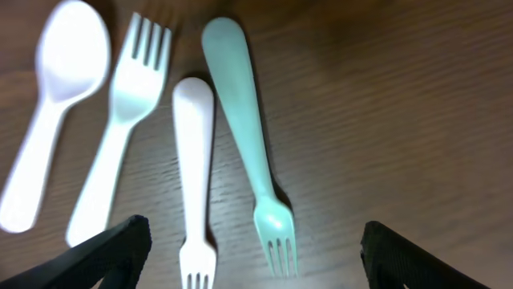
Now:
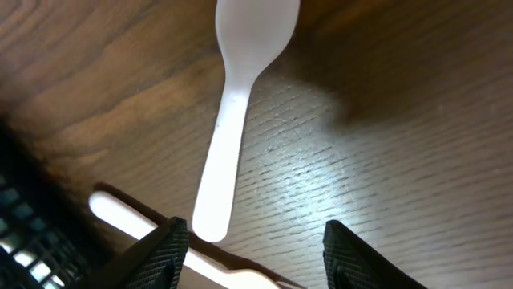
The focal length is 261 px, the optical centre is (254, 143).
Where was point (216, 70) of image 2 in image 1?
[29, 88]
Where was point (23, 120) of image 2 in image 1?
out of view
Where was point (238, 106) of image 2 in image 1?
[48, 121]
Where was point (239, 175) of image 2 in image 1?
[48, 177]
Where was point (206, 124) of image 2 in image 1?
[18, 130]
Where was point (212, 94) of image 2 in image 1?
[24, 106]
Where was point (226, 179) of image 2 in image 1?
[35, 180]
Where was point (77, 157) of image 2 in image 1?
out of view
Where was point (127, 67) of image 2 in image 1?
out of view
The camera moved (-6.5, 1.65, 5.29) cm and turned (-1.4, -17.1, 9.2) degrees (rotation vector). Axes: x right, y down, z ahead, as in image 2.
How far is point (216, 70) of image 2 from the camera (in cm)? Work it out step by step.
In image 1: (29, 88)
Lens distortion: small
With the camera's turn undone = (29, 88) rotated by (1.4, 17.1, -9.2) degrees = (134, 116)
Parallax in x = 134 - 216 = -82 px
Pixels from centre = 134 - 254 = -120 px
Depth = (focal length × move right - pixels from centre × move ahead) / parallax = (261 × (-6.5) - (-120) × 5.29) / (-82) = (-1696.5 - (-634.8)) / (-82) = -1061.7 / (-82) = 12.9 cm
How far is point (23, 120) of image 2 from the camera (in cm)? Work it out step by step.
In image 1: out of view, so can't triangulate
Depth by eye ≈ 16.6 cm
